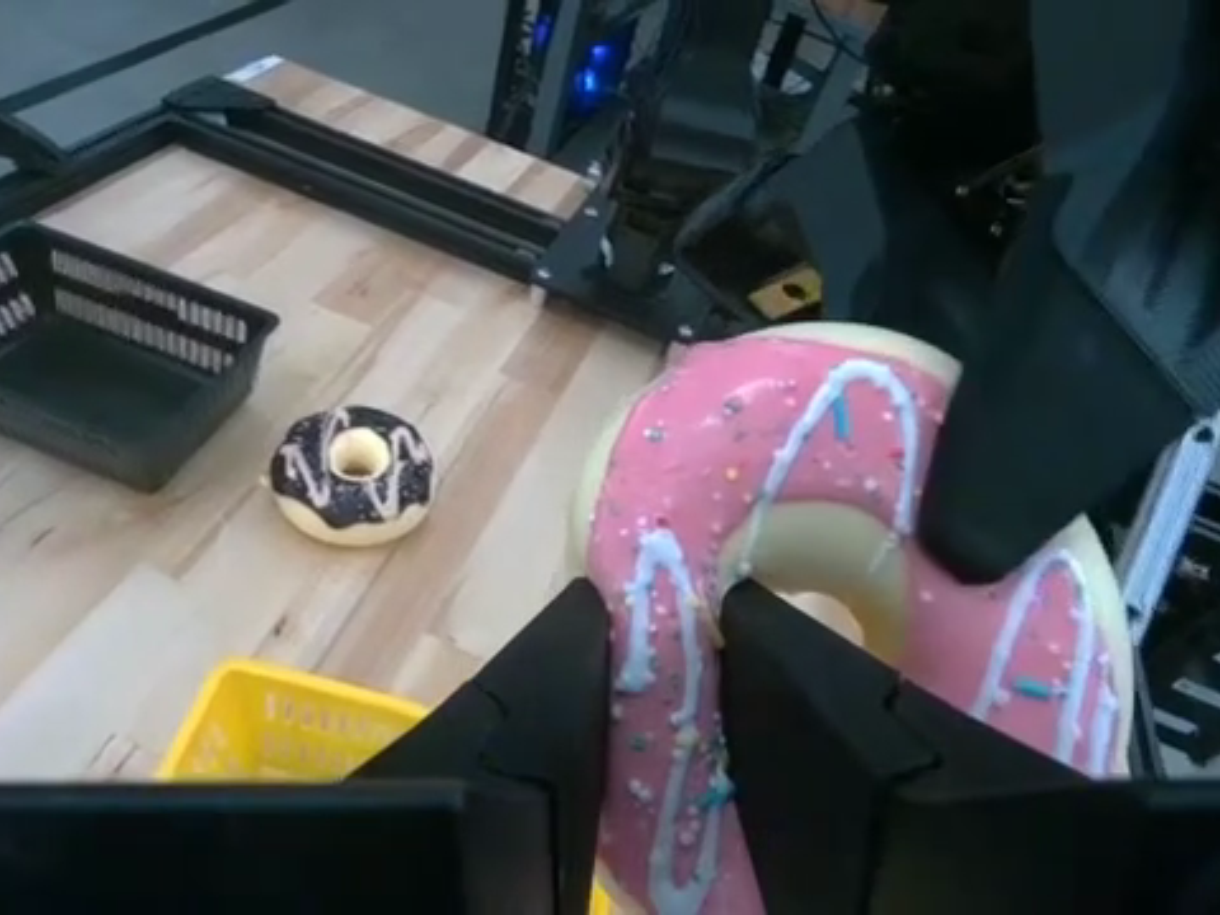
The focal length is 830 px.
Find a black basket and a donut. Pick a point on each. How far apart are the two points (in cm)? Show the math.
Black basket: pixel (44, 339), depth ~ 45.4 cm
Donut: pixel (349, 468), depth ~ 41.8 cm
Gap in the image plane ~ 19.5 cm
Depth gap = 45.4 - 41.8 = 3.6 cm
Distance = sqrt(gap in the image plane**2 + depth gap**2) = sqrt(19.5**2 + 3.6**2) = 19.8 cm
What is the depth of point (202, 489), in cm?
41.5
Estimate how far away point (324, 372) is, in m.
0.495
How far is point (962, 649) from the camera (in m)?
0.099
